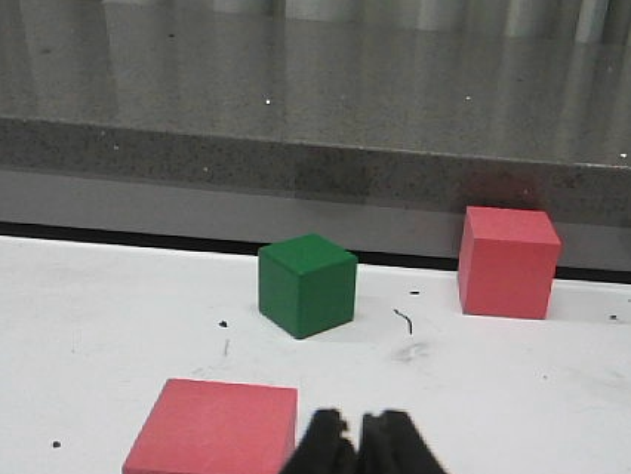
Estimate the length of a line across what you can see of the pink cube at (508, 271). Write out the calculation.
True span: about 7.9 cm
Edge pixels: (506, 315), (513, 209)
Apparent span = sqrt((513 - 506)^2 + (315 - 209)^2) = 106 px
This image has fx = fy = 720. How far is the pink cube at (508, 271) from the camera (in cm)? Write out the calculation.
Depth = focal length * true span / apparent span = 720 * 7.9 / 106 = 53.7 cm
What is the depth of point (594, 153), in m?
0.57
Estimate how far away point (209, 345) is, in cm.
46.1
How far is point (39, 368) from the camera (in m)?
0.43
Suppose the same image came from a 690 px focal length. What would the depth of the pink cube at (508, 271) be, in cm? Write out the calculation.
Depth = focal length * true span / apparent span = 690 * 7.9 / 106 = 51.4 cm
